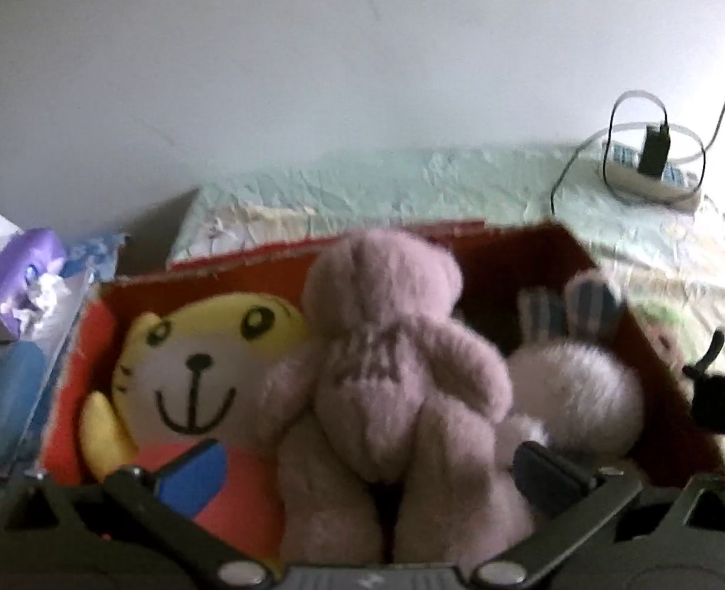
The camera is separated from the white bunny plush at pixel [574, 392] by 6.6 in.
Of the purple tissue pack at pixel [21, 273] and the yellow tiger plush at pixel [199, 369], the one in front from the camera's view is the yellow tiger plush.
By my estimate, the red cardboard box at pixel [652, 357] is 7.0 in from the camera.
Measured from the camera, the farther of the surface at [293, 315] and the surface at [110, 60] is the surface at [110, 60].
Measured from the camera, the pink teddy bear at pixel [395, 369] is 6.1 in away.
The pink teddy bear at pixel [395, 369] and the yellow tiger plush at pixel [199, 369] are 3.4 in apart.
